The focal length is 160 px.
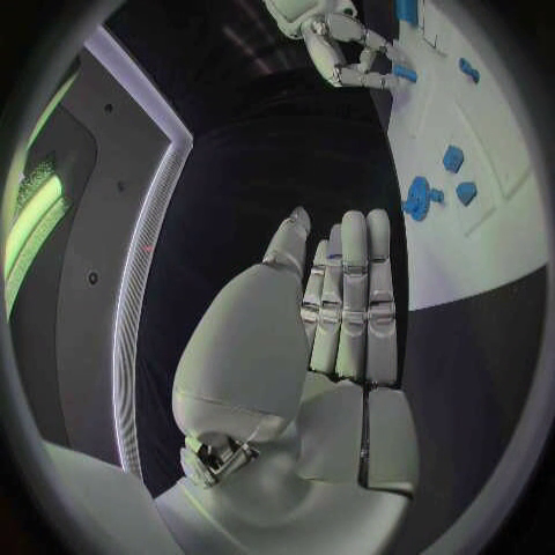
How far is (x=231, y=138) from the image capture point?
3.675ft

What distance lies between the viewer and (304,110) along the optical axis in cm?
84.0

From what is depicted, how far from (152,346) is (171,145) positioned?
1749mm

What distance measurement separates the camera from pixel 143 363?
3.713ft

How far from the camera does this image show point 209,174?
1141mm

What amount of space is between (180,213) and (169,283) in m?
0.527

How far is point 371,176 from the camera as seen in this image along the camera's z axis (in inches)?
23.46

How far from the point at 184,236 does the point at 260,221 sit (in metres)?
0.738

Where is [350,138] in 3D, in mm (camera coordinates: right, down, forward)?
(392, -602, 667)

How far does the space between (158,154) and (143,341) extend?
64.19 inches

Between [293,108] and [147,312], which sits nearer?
[293,108]

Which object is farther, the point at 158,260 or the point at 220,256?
the point at 158,260

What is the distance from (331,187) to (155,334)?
5.215 feet

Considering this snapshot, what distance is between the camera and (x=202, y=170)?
121.5 centimetres

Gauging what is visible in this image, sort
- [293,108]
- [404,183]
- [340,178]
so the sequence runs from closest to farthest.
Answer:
[404,183] < [340,178] < [293,108]

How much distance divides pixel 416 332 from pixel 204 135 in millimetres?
2148

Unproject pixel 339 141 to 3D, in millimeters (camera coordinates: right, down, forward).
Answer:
(332, -590, 693)

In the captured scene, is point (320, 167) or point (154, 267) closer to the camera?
point (320, 167)

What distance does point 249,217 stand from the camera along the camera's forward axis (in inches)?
33.55

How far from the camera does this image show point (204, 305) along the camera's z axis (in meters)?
0.891

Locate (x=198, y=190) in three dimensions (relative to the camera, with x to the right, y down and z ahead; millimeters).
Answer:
(-686, -599, 1169)

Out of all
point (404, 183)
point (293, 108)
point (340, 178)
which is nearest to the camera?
point (404, 183)

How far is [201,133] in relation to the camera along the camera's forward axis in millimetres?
1448
